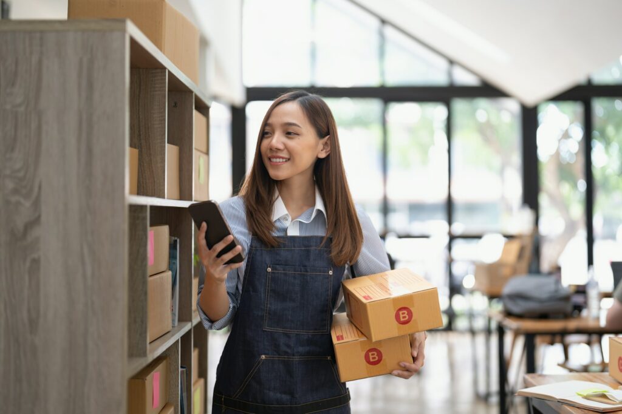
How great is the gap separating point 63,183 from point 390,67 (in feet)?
23.2

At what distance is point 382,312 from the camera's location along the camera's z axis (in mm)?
1527

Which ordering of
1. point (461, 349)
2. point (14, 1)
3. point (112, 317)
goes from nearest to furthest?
point (112, 317) → point (14, 1) → point (461, 349)

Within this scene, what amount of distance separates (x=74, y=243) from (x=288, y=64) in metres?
6.97

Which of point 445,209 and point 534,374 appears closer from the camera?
point 534,374

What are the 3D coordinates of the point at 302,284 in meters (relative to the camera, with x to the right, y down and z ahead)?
(-0.02, 0.21, 1.71)

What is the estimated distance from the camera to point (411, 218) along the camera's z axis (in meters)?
7.84

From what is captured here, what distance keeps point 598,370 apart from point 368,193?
4.54 metres

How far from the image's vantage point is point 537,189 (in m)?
7.82

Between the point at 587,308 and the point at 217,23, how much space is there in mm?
4319

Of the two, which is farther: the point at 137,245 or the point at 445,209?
the point at 445,209

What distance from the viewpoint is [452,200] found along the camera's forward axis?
25.7ft

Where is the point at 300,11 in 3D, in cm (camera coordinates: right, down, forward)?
(-14, -256, 809)

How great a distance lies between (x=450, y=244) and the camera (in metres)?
7.75

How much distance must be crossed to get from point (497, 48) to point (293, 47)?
264 cm

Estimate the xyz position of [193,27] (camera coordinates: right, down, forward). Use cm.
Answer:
(-39, -60, 206)

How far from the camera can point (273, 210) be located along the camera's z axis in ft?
5.85

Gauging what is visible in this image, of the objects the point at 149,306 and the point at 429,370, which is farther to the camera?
the point at 429,370

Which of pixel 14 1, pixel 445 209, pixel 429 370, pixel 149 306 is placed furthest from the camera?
pixel 445 209

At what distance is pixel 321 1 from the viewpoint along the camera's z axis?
814cm

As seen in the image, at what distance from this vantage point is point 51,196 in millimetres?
1249

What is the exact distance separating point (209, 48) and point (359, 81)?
2.46 metres

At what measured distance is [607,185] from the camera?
25.5 ft
